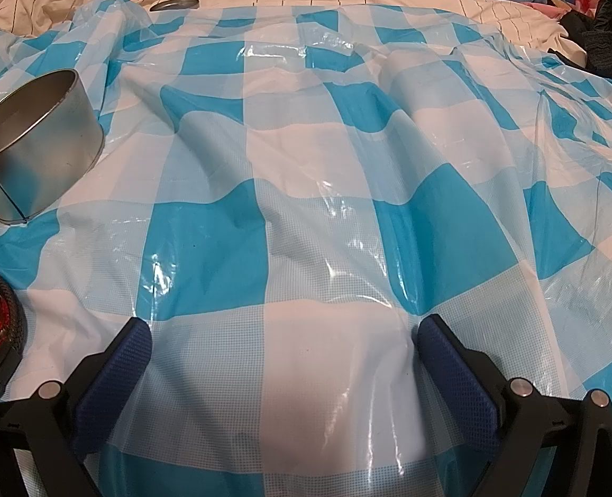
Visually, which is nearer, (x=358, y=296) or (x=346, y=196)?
(x=358, y=296)

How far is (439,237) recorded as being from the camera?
0.428 feet

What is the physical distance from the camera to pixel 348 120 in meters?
0.182

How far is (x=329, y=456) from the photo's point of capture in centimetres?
8.4

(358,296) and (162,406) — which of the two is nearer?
(162,406)

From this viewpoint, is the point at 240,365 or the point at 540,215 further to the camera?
the point at 540,215

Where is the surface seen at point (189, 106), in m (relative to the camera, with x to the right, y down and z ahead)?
(-0.070, -0.086, 0.174)

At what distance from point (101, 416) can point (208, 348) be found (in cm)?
4.5

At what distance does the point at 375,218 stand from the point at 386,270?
27mm

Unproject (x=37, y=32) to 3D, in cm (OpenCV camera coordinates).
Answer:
(-58.2, -46.7, 40.4)

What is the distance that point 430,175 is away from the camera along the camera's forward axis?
142 mm

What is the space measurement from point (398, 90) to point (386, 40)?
212 mm

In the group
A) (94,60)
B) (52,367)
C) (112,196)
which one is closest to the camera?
(52,367)

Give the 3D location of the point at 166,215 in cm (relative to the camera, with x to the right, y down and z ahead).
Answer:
(-6.3, -1.4, 13.8)

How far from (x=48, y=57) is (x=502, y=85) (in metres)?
0.445

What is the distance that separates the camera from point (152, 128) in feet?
0.582

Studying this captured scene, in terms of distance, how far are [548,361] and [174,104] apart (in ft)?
0.748

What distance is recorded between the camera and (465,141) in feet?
0.495

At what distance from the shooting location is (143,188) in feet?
0.477

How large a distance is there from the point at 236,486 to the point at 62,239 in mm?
132

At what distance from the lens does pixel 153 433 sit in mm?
83

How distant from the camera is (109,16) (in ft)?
0.817

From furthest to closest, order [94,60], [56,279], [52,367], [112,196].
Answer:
[94,60] → [112,196] → [56,279] → [52,367]
